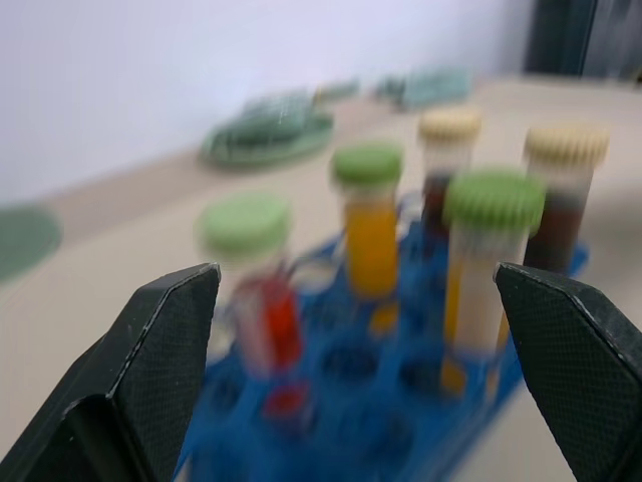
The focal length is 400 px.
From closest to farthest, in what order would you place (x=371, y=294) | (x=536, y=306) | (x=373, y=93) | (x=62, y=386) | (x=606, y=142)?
(x=62, y=386) → (x=536, y=306) → (x=606, y=142) → (x=371, y=294) → (x=373, y=93)

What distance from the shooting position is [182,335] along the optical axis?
7.6 cm

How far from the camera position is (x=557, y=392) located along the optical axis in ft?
0.248

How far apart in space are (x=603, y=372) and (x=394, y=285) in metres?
0.154

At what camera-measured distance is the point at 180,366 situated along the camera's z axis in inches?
2.94

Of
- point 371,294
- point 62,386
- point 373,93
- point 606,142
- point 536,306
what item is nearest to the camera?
point 62,386

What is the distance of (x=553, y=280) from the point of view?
0.262 feet

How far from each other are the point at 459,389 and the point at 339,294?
8.1 cm

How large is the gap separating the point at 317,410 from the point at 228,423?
3.7cm

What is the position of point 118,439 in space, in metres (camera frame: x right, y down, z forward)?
(-0.030, 0.029, 0.058)

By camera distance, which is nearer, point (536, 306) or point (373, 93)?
point (536, 306)

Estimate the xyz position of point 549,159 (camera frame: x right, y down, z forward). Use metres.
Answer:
(0.102, -0.038, 0.174)

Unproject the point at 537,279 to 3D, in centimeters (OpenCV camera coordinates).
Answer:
(4.5, 0.7, 8.2)

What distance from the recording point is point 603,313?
0.068 meters

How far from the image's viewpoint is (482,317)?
0.160 meters

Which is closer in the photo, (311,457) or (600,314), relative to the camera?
(600,314)

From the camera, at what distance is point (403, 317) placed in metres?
0.195

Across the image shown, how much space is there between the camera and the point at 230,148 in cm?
54.5

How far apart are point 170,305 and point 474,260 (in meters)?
0.113

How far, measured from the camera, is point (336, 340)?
0.617 ft

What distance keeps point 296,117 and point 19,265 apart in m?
0.364

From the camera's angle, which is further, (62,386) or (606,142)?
(606,142)

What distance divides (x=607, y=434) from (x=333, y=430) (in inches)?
4.06
